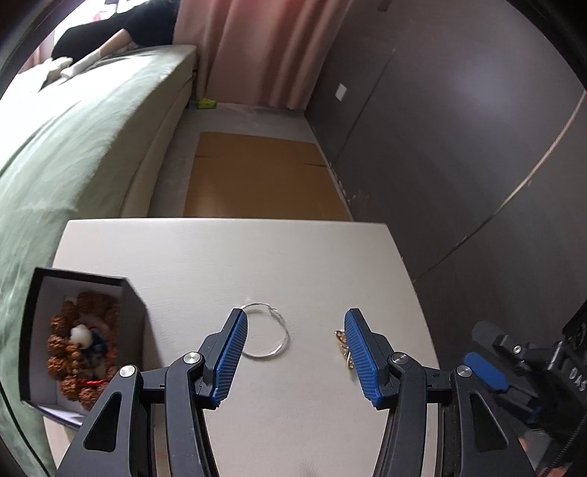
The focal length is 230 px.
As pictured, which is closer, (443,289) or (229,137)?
(443,289)

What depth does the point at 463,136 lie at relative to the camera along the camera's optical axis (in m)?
0.467

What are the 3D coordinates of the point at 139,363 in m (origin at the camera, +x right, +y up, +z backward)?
(-0.123, -0.097, -0.132)

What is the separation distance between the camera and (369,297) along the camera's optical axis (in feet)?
0.802

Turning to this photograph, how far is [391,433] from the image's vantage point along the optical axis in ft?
0.132

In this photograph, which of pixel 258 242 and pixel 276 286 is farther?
pixel 258 242

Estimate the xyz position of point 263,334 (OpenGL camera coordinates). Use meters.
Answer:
(-0.027, -0.085, -0.191)

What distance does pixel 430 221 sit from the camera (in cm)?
60.5

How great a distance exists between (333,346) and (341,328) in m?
0.021

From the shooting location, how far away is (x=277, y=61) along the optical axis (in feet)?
3.615

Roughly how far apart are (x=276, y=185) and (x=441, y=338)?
0.855 metres

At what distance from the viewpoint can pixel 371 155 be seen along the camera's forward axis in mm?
869

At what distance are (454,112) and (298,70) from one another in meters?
1.080

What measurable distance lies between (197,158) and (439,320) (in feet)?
3.716

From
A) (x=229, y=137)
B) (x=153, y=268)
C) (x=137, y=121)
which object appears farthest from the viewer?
(x=229, y=137)

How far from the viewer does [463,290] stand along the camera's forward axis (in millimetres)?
481

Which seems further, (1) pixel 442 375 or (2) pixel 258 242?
(2) pixel 258 242

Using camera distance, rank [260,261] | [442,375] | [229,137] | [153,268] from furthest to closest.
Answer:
[229,137]
[260,261]
[153,268]
[442,375]

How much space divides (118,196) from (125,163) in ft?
0.258

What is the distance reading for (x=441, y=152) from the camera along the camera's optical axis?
1.803ft

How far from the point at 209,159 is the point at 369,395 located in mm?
1076

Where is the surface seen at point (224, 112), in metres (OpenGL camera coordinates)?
(-0.437, 0.816, -1.278)

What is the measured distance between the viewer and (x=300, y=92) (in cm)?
131.5
